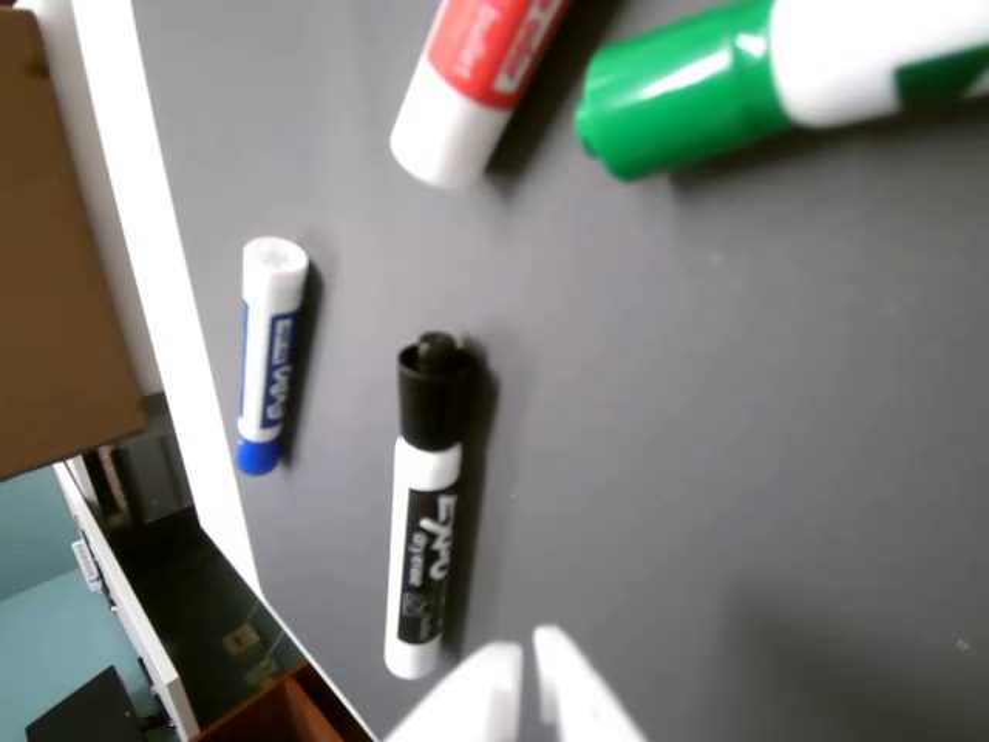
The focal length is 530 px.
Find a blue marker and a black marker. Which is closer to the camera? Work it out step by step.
Blue marker: at (271, 356), depth: about 19.3 cm
Black marker: at (430, 512), depth: about 13.9 cm
Comparison: 13.9 < 19.3
Answer: black marker
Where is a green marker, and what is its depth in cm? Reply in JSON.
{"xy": [742, 70], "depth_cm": 5.9}
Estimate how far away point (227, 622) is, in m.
2.307
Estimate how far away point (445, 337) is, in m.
0.120
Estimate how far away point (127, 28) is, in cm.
22.7
